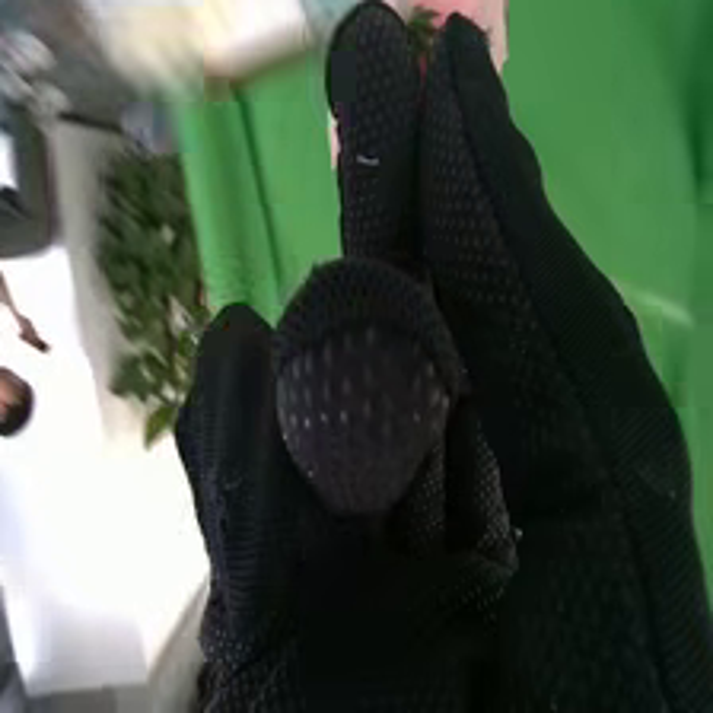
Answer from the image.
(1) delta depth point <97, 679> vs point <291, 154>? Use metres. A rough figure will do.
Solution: 1.4
